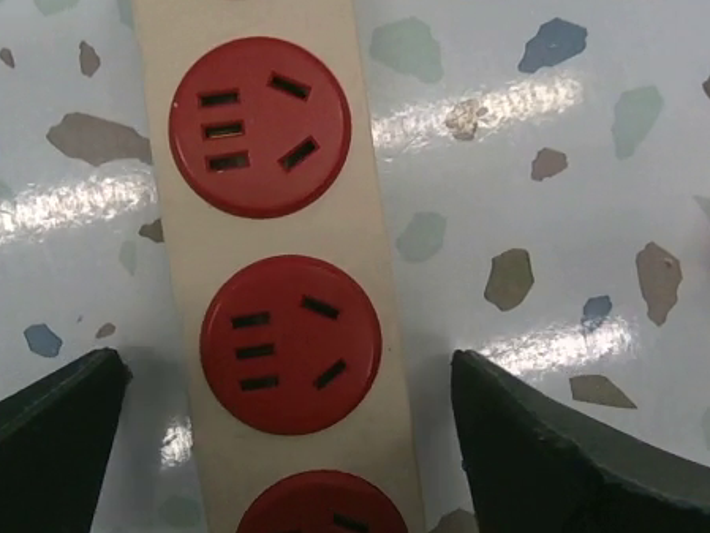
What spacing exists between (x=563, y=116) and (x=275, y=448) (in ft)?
0.36

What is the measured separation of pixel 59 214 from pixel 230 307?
0.06 meters

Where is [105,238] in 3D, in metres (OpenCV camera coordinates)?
(-0.062, -0.007, 0.150)

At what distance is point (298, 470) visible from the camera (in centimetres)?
12.7

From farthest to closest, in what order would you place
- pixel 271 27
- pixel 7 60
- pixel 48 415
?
pixel 7 60 > pixel 271 27 > pixel 48 415

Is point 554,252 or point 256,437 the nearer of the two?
point 256,437

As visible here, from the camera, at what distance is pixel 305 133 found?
12.3 cm

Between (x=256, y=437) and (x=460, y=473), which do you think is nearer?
(x=256, y=437)

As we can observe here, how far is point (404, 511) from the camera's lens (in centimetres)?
12.9

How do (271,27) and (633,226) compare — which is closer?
(271,27)

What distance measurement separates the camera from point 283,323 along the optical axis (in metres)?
0.12

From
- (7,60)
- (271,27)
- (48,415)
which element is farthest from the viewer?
(7,60)

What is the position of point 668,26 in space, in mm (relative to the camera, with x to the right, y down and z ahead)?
(81, -62, 163)

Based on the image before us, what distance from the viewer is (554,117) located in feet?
0.53

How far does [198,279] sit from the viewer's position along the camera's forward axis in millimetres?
124

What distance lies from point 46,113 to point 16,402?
0.257 ft

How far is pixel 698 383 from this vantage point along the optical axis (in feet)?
0.54

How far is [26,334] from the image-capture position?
0.15m

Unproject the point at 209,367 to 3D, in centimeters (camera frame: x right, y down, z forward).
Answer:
(-2.9, 2.0, 12.2)

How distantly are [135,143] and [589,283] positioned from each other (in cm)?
12.1

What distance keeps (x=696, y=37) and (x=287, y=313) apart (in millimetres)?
130

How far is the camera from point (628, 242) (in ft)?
0.54

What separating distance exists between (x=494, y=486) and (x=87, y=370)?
0.08 meters
